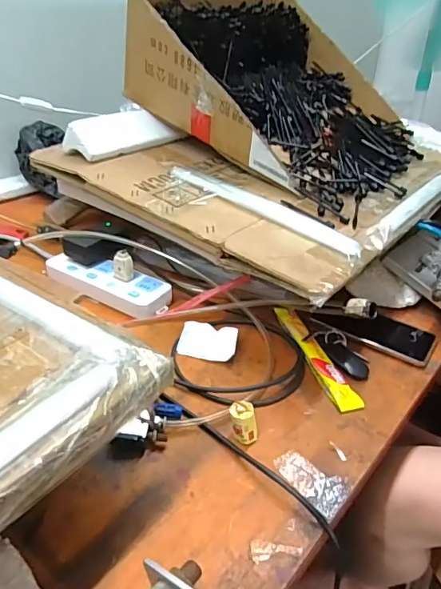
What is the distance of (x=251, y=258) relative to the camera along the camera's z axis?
56.7cm

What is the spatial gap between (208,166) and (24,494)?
61.2cm

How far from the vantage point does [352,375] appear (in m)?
0.581

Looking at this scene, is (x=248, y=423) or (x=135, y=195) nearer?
(x=248, y=423)

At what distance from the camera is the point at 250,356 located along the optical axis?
60.2 cm

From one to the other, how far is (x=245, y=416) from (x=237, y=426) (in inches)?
0.55

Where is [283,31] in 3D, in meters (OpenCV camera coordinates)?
(0.128, -0.537, 0.945)

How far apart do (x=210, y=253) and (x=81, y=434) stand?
0.339 meters

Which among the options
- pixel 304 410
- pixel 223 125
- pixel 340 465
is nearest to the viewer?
pixel 340 465

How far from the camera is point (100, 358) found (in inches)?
14.65

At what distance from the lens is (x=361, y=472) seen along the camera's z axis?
0.464m

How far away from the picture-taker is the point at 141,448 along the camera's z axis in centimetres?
47.4

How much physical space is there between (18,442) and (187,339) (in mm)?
321

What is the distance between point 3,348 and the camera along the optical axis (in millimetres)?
391

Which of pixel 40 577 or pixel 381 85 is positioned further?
pixel 381 85

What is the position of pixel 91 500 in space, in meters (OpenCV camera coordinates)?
(-0.119, 0.189, 0.424)

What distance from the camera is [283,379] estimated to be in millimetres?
568

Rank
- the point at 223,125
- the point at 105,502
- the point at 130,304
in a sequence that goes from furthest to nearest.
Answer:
the point at 223,125
the point at 130,304
the point at 105,502

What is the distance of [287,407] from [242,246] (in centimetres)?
20.4

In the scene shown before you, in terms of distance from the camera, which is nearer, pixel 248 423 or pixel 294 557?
pixel 294 557

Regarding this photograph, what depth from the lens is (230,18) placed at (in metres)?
0.802

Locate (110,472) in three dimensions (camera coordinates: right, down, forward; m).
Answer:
(-0.108, 0.174, 0.453)

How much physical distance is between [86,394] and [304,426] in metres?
0.269
